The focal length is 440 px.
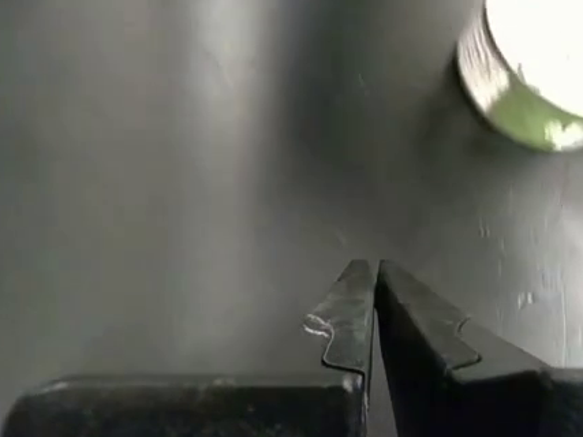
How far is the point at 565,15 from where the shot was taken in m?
0.186

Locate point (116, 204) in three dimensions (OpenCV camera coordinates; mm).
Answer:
(-62, -5, 167)

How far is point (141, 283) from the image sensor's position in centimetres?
15.9

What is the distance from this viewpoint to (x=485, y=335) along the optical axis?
6.7 centimetres

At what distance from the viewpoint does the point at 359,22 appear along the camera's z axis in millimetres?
212

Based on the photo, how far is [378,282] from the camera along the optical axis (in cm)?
9.2

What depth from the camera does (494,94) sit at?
0.609 feet

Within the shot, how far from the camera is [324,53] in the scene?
20.2 cm

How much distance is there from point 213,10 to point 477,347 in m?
0.192

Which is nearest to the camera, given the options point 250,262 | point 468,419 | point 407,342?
point 468,419

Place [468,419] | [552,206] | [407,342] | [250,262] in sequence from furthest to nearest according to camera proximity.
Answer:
[552,206] → [250,262] → [407,342] → [468,419]

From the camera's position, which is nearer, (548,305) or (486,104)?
(548,305)

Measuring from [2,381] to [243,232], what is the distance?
85 mm

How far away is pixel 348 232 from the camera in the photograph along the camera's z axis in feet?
0.563

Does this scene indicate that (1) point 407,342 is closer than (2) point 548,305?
Yes

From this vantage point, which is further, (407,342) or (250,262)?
(250,262)

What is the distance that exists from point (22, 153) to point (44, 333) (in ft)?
0.216

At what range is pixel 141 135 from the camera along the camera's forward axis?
0.178 meters

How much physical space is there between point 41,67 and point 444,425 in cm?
19.3

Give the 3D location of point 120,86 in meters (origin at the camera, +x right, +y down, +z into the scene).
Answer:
(-0.068, -0.053, 0.185)

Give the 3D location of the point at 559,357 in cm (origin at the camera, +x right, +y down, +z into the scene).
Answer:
(10.3, 5.4, 16.2)

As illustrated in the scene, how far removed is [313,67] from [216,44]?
0.044 meters

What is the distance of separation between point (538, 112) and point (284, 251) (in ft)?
0.395
